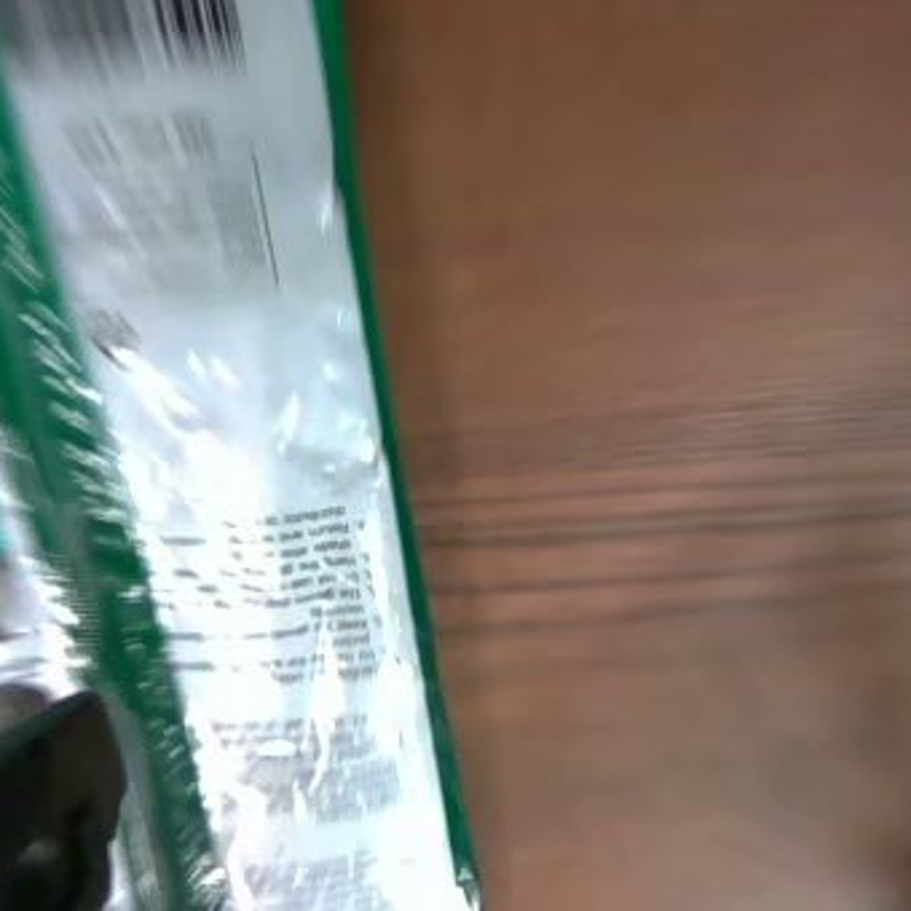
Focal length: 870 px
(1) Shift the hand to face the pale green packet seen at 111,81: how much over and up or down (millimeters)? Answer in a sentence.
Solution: The lateral and vertical move bringing the gripper in line with the pale green packet seen at 111,81 is 72 mm left and 61 mm up.
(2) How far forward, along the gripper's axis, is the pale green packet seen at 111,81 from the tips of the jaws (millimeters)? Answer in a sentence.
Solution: Ignoring sideways offset, the pale green packet seen at 111,81 is ahead of the fingertips along the tool axis by 82 mm.
